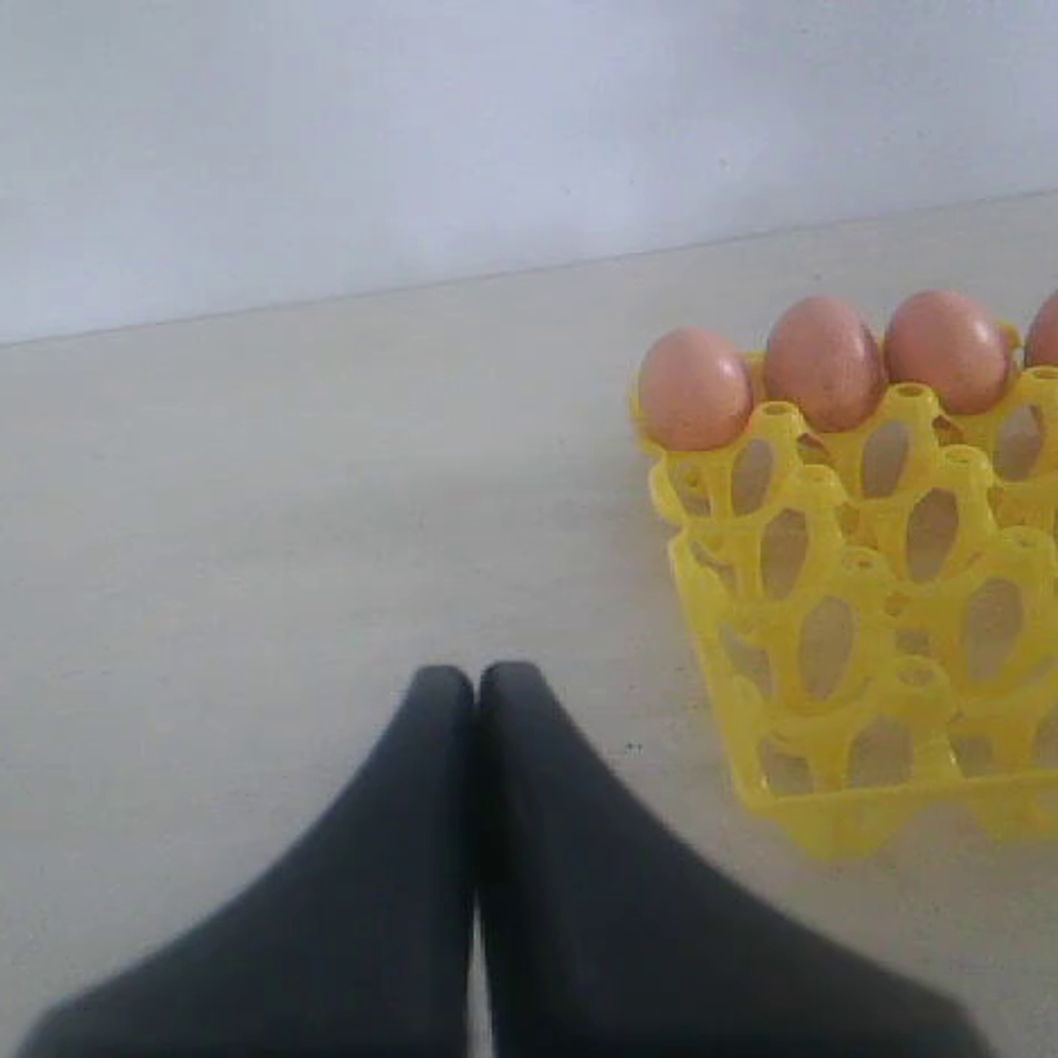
Width-wise, the brown egg near (x=944, y=339) comes in at 3.6 cm.
The brown egg near (x=944, y=339) appears at a camera distance of 31.5 cm.
